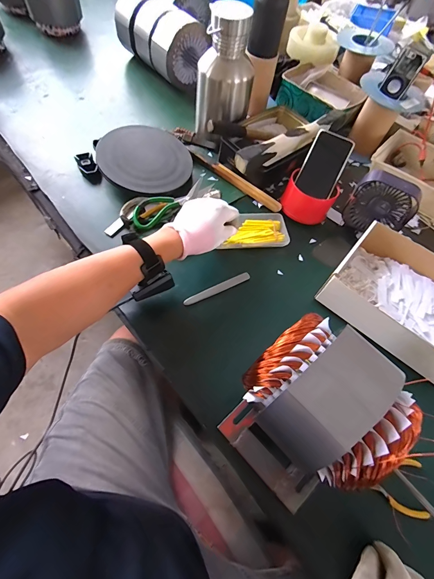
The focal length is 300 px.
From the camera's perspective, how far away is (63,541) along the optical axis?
25.5 centimetres

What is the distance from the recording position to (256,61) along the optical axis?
0.74m

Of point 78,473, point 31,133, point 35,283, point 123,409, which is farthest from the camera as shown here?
point 31,133

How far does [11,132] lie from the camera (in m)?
0.70

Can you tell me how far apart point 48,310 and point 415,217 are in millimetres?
769

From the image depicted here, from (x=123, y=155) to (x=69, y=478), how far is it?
0.60 m

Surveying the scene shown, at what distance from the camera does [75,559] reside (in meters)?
0.25

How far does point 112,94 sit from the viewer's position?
0.83m

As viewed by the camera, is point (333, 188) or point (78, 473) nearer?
point (78, 473)

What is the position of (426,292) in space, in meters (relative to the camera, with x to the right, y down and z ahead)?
(0.371, 0.006, 0.533)

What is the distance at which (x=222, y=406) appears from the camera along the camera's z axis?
1.462 feet

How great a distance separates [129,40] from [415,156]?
0.83 meters

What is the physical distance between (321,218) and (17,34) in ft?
3.66

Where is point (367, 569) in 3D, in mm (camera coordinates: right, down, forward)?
(169, 316, 339)

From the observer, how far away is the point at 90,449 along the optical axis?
0.50 metres

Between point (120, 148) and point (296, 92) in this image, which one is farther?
point (296, 92)

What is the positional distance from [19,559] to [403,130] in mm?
1014

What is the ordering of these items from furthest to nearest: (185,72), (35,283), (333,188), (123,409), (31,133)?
(185,72), (31,133), (333,188), (123,409), (35,283)

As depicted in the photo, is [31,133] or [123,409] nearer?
[123,409]

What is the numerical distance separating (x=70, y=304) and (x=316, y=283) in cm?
41.6

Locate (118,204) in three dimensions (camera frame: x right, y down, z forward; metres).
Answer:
(-0.200, -0.172, 0.610)

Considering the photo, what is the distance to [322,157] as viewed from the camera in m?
0.63

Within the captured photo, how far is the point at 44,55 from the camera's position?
89.0 centimetres
